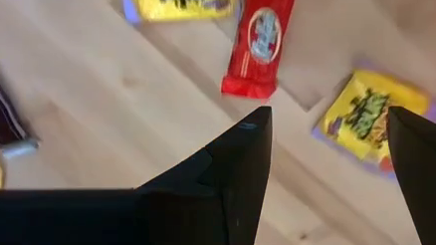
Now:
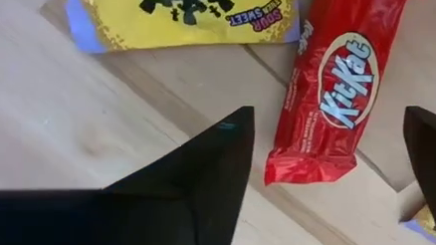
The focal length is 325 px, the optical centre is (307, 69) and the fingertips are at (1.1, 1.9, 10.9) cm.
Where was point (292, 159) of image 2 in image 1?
[236, 81]
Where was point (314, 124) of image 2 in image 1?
[247, 61]
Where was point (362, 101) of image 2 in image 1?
[272, 47]
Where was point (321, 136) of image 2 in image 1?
[251, 68]
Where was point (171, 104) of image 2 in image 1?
[173, 52]
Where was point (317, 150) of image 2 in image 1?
[250, 76]
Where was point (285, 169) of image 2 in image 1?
[232, 86]
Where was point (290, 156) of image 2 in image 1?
[234, 79]
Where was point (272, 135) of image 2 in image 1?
[226, 69]
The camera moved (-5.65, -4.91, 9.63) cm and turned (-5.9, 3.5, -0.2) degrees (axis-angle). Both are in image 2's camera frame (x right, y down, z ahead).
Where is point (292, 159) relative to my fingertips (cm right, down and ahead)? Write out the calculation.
Same point in image 1: (236, 81)
Lens distortion: small
With the camera's turn undone = (236, 81) rotated by (5.9, -3.5, 0.2) degrees = (215, 47)
Parallax in y = 47 - 159 = -112 px
Pixels from centre = 47 - 69 = -22 px
Depth = (focal length × move down - pixels from centre × move ahead) / parallax = (325 × (-4.91) - (-22) × 9.63) / (-112) = (-1595.75 - (-211.86)) / (-112) = -1383.89 / (-112) = 12.4 cm
Right of the camera = (x - centre x) × depth / focal length = (292 - 307) × 12.4 / 325 = -0.6 cm
Down from the camera = (y - centre y) × depth / focal length = (159 - 69) × 12.4 / 325 = 3.4 cm
From the fingertips = (right, down, depth) - fingertips = (-0.6, 3.4, 12.4) - (1.1, 1.9, 10.9) = (-1.7, 1.5, 1.5) cm
Would the fingertips close on that exact spot? no
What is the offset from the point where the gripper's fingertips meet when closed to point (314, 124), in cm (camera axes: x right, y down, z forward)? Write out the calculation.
Same point in image 1: (247, 61)
Lens distortion: small
With the camera's turn undone = (247, 61) rotated by (5.9, -3.5, 0.2) degrees = (226, 27)
Parallax in y = 27 - 124 = -97 px
Pixels from centre = 27 - 69 = -42 px
Depth = (focal length × move down - pixels from centre × move ahead) / parallax = (325 × (-4.91) - (-42) × 9.63) / (-97) = (-1595.75 - (-404.46)) / (-97) = -1191.29 / (-97) = 12.3 cm
Right of the camera = (x - centre x) × depth / focal length = (314 - 307) × 12.3 / 325 = 0.3 cm
Down from the camera = (y - centre y) × depth / focal length = (124 - 69) × 12.3 / 325 = 2.1 cm
From the fingertips = (right, down, depth) - fingertips = (0.3, 2.1, 12.3) - (1.1, 1.9, 10.9) = (-0.8, 0.2, 1.4) cm
Would the fingertips close on that exact spot? maybe
